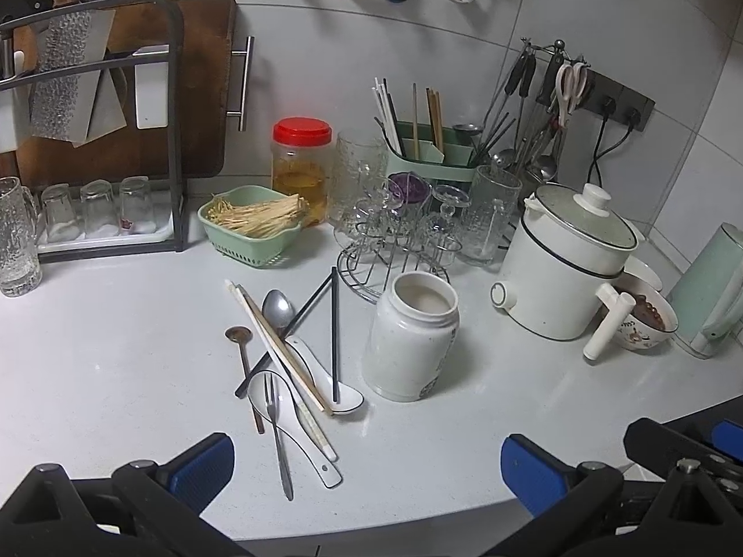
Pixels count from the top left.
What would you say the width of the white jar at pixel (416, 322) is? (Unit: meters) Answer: 0.080 m.
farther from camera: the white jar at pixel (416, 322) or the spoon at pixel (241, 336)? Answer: The spoon.
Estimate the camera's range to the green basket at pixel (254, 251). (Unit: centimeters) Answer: 56.6 cm.
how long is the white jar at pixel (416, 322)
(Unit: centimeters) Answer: 14.0 cm.
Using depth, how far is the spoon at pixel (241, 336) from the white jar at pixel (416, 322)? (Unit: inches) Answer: 8.5 in.
